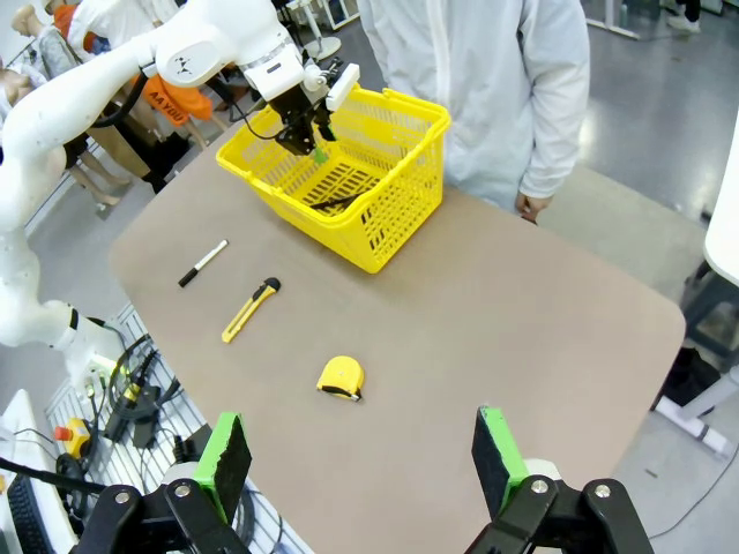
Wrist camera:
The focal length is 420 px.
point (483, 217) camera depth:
0.689 meters
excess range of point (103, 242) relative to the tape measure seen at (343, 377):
2.022 meters
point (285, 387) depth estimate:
0.632 meters
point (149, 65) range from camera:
0.489 meters
